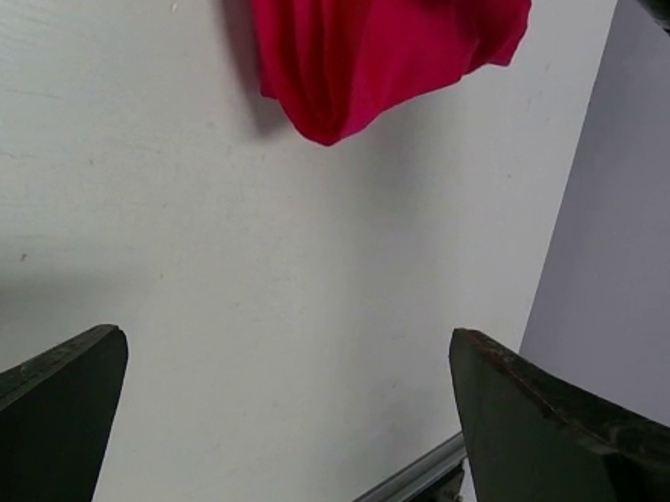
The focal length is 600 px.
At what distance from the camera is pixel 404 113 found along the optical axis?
413 mm

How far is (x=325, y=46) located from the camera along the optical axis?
0.895 feet

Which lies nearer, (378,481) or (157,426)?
(157,426)

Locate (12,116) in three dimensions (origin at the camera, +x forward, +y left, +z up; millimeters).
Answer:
(210, 115, 48)

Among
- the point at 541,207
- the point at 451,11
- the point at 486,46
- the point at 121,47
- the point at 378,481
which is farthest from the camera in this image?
the point at 541,207

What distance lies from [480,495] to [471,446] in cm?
1.1

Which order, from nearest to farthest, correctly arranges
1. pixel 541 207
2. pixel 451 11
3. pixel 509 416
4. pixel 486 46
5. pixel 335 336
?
pixel 509 416 → pixel 451 11 → pixel 486 46 → pixel 335 336 → pixel 541 207

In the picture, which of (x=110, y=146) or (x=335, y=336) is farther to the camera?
(x=335, y=336)

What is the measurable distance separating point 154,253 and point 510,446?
20.8 cm

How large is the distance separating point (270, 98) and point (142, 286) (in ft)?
0.379

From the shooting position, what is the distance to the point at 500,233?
61.6cm

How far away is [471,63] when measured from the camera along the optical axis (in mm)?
367

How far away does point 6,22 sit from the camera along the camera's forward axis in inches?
7.87

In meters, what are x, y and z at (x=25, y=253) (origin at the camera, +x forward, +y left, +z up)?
(0.226, 0.120, -0.001)

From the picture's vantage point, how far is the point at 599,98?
788 mm

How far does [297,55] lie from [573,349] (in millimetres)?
689

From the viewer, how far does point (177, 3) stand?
0.251 m

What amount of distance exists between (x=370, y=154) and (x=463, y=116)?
4.98 inches

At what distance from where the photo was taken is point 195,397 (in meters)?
0.325

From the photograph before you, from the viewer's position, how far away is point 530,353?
2.816 ft

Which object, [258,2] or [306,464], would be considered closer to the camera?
[258,2]

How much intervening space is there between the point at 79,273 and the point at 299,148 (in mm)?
142

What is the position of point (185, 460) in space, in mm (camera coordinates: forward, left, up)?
(333, 86, -119)
